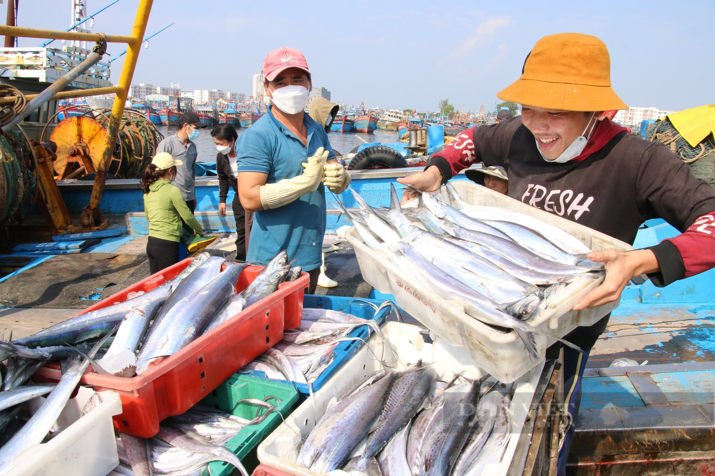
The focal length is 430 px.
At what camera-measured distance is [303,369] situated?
7.04 feet

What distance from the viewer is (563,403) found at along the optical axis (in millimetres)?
1996

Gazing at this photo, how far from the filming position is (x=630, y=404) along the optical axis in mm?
2729

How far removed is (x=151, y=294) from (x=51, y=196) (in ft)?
22.1

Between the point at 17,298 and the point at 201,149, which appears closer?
the point at 17,298

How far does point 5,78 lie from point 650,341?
12.6 metres

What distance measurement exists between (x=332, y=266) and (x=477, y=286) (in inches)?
179

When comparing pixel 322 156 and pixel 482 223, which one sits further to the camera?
pixel 322 156

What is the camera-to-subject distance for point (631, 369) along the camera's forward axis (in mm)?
3100

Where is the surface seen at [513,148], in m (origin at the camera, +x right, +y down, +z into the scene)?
(0.86, -0.50, 2.36)

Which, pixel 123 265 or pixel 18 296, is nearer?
pixel 18 296

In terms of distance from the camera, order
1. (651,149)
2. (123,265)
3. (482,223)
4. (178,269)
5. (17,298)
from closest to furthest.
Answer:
(651,149), (482,223), (178,269), (17,298), (123,265)

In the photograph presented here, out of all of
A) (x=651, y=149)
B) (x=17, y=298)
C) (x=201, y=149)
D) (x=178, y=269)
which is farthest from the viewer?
(x=201, y=149)

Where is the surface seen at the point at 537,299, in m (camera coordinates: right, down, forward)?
(0.63, 0.22, 1.49)

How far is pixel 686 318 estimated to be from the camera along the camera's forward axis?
15.2 feet

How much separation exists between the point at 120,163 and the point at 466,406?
11067 mm

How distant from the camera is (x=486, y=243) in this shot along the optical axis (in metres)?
2.01

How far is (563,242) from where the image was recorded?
1895 millimetres

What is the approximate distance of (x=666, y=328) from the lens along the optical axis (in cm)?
443

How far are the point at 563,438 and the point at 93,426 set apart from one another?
188cm

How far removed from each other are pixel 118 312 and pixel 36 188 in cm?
689

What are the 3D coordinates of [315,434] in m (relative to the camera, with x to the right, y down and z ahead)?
(-0.18, 0.82, 1.78)

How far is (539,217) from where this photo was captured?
2.15 metres
